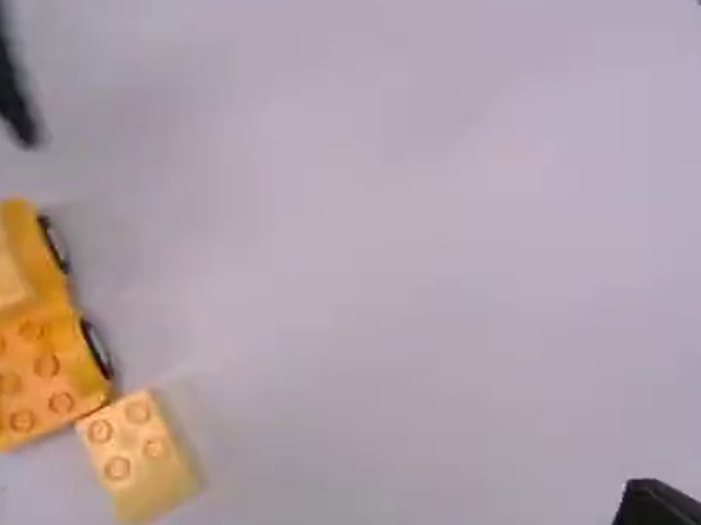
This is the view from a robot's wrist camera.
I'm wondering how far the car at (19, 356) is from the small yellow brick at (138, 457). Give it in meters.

about 0.062 meters

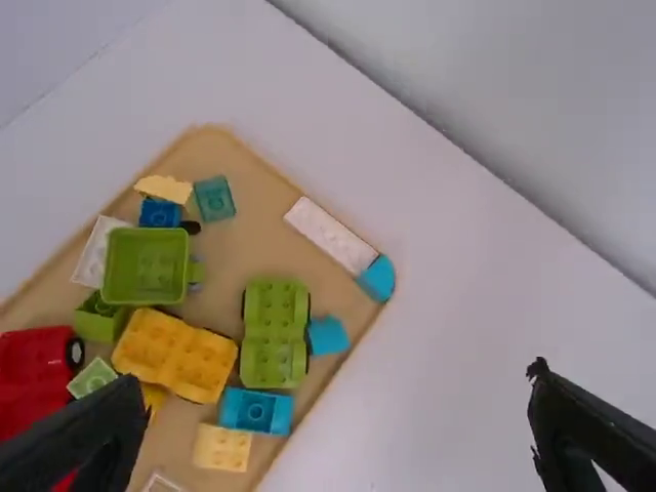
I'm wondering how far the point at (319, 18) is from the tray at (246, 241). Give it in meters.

about 0.291 meters

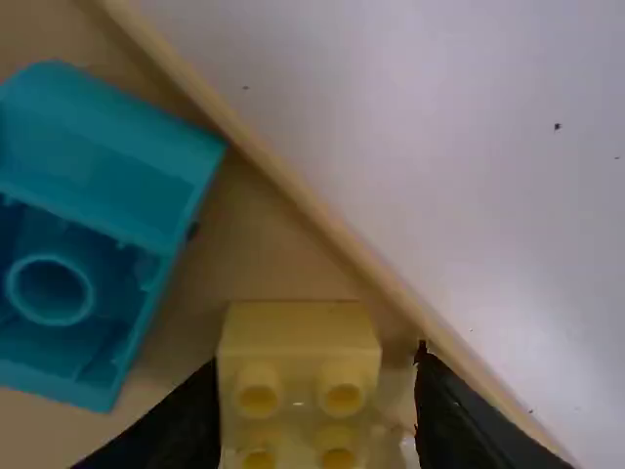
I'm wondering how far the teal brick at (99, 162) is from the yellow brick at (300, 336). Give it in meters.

about 0.047 meters

